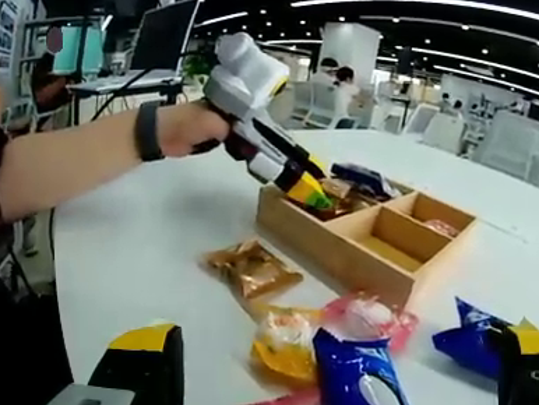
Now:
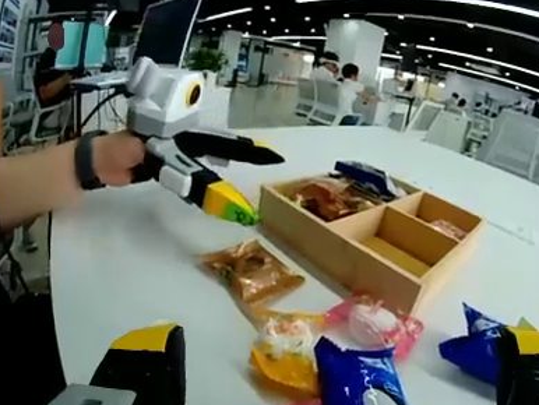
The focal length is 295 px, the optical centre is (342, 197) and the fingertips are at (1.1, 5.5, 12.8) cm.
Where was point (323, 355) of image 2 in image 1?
[321, 346]
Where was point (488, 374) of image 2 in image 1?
[480, 366]
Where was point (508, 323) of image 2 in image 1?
[508, 320]
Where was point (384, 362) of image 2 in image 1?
[379, 351]
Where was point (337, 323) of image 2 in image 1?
[334, 316]
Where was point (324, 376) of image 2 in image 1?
[323, 366]
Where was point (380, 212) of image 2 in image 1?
[375, 212]
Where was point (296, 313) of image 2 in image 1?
[294, 308]
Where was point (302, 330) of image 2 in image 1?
[301, 323]
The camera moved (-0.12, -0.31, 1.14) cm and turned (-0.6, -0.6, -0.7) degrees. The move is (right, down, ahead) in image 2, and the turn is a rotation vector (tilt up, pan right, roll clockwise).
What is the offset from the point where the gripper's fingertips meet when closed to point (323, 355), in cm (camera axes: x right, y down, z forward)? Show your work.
Match in image 1: (321, 346)
Lens distortion: too large to triangulate
Depth ~ 15.2 cm
Right of the camera ~ -1.1 cm
Down from the camera ~ 9.1 cm
From the fingertips = (right, down, depth) - fingertips = (-1.1, 9.1, 15.2) - (1.1, 5.5, 12.8) = (-2.2, 3.6, 2.4) cm
Between the fingers? no
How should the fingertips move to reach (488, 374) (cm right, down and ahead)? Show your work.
Match in image 1: (480, 366)
Lens distortion: too large to triangulate
Depth ~ 16.3 cm
Right of the camera ~ 10.4 cm
Down from the camera ~ 12.7 cm
From the fingertips = (right, down, depth) - fingertips = (10.4, 12.7, 16.3) - (1.1, 5.5, 12.8) = (9.3, 7.2, 3.5) cm
Between the fingers? no
